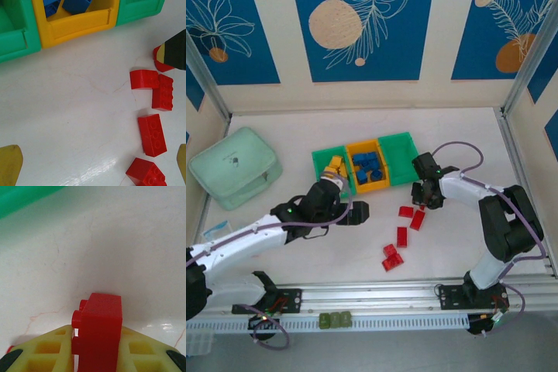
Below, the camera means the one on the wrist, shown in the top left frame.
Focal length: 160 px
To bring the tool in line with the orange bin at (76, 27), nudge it left.
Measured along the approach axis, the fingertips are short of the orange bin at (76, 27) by 145 mm.
